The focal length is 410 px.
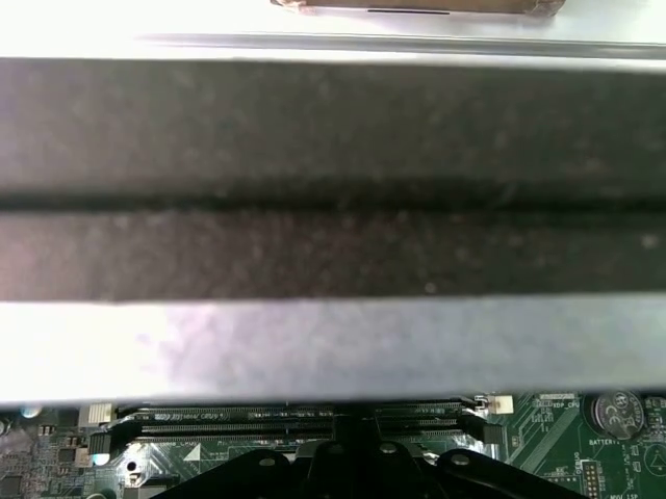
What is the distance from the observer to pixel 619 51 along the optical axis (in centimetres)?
22.6

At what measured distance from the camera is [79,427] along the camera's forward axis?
0.16 meters

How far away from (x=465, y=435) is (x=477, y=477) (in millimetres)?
73

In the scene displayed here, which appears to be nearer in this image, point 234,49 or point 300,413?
point 300,413

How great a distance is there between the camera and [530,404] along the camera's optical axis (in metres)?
0.17

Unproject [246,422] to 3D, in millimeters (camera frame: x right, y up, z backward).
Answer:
(-33, -64, -156)

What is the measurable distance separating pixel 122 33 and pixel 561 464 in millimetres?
290

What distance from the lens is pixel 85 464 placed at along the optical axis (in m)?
0.15

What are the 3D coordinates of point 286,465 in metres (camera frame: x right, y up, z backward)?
(-0.011, -0.050, -0.098)

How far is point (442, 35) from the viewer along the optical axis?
0.22m

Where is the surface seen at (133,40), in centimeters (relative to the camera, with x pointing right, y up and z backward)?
(-10.5, 11.3, -21.3)

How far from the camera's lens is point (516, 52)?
223 mm

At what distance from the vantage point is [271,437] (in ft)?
0.52

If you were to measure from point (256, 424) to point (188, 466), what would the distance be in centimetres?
3.1

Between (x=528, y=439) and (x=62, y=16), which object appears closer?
(x=528, y=439)

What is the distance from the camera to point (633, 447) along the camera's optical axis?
16.8 centimetres

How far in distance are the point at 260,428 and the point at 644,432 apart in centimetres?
15.7

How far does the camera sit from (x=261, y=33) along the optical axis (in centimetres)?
21.6

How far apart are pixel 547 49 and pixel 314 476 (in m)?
0.24

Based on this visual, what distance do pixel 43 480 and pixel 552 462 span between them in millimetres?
197

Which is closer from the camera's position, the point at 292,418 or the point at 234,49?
the point at 292,418
